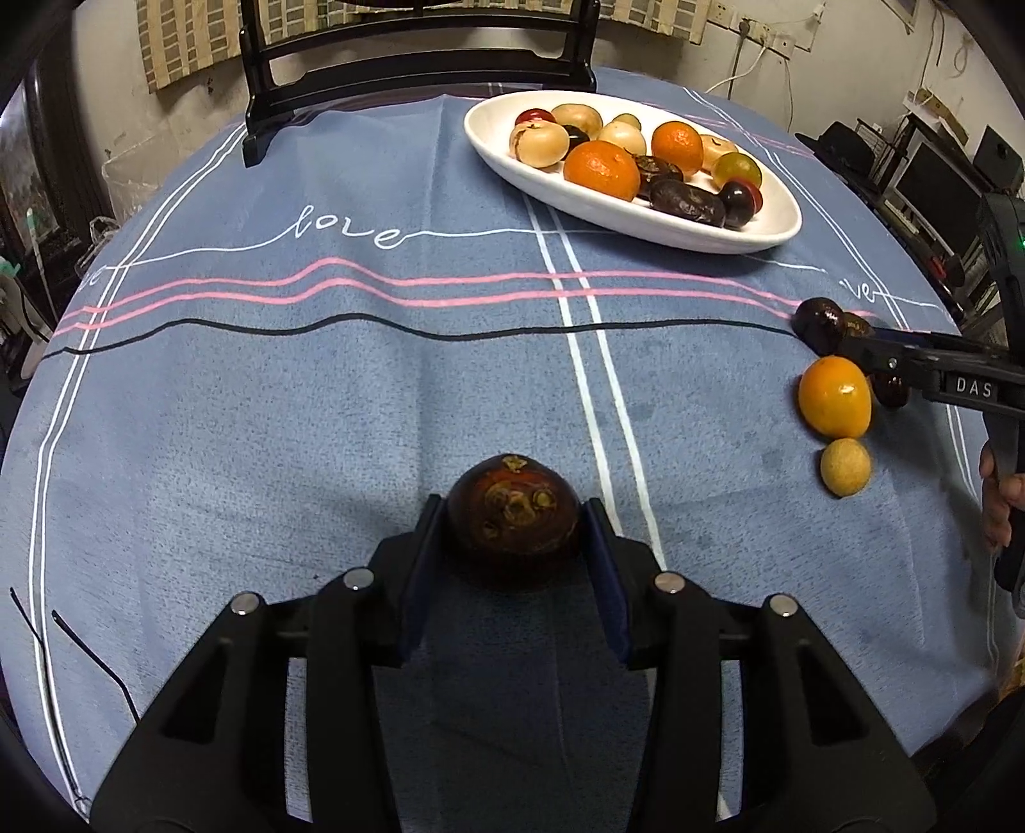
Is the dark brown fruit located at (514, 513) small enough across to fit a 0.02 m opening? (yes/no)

No

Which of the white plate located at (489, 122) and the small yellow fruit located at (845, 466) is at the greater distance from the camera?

The white plate is the farther one.

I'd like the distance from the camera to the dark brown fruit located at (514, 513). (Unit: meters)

Around 0.103 m.

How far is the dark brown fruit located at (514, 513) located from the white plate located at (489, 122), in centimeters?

Roughly 27.8 cm in a straight line.

